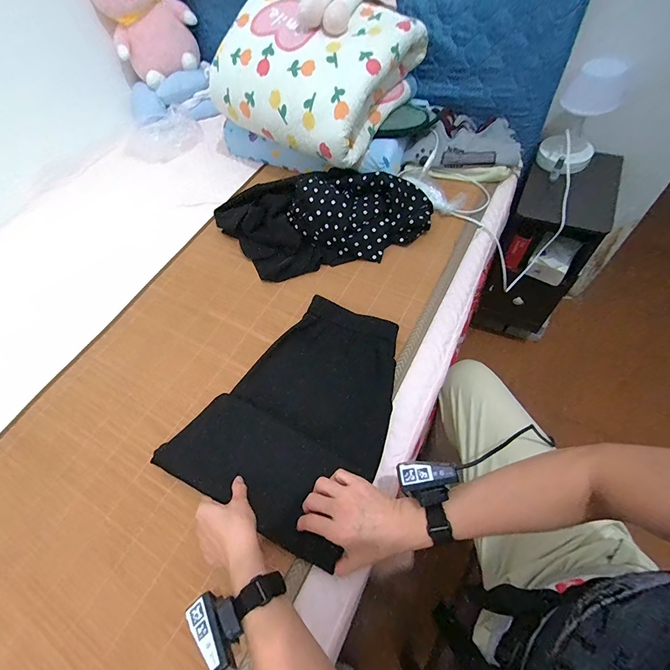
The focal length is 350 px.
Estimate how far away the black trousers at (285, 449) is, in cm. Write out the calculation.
Endpoints: (391, 321), (260, 533)
True size ≈ 40.6 cm
Size in pixels = √((391 - 260)² + (533 - 321)²) = 249 px
Distance from the camera = focal length × true size / size in pixels = 350 × 40.6 / 249 = 57.1 cm
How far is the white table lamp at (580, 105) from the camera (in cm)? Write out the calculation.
Endpoints: (612, 57), (551, 180)
True size ≈ 32.3 cm
Size in pixels = √((612 - 551)² + (180 - 57)²) = 137 px
Distance from the camera = focal length × true size / size in pixels = 350 × 32.3 / 137 = 82.5 cm
